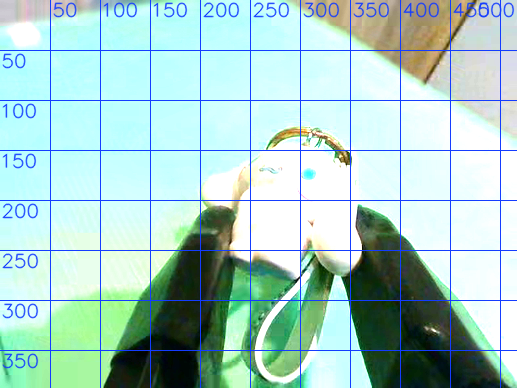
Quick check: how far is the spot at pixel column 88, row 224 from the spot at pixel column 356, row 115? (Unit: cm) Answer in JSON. {"result_cm": 17.5}
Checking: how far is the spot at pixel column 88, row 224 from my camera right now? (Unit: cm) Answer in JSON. {"result_cm": 15.3}
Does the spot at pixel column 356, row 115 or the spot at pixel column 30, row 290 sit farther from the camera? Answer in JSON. {"result": "spot at pixel column 356, row 115"}
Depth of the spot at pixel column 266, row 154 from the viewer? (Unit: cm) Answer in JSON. {"result_cm": 10.0}
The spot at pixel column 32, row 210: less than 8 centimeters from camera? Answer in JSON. {"result": false}
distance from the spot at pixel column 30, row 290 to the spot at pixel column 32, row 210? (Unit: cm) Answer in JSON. {"result_cm": 4.2}
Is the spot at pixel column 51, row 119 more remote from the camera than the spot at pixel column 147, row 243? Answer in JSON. {"result": true}
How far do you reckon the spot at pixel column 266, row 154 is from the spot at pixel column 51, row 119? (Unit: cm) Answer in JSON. {"result_cm": 15.9}
